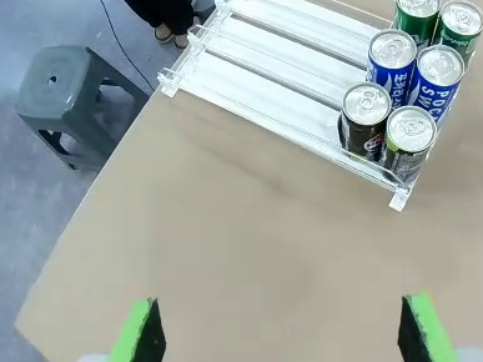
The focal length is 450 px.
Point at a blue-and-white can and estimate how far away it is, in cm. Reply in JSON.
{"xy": [393, 49], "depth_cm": 46.1}
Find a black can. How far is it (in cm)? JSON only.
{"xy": [368, 102], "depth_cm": 46.4}
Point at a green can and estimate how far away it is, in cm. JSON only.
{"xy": [459, 28], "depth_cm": 45.9}
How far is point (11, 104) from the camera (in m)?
1.800
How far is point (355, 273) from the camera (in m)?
0.527
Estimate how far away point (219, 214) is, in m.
0.572
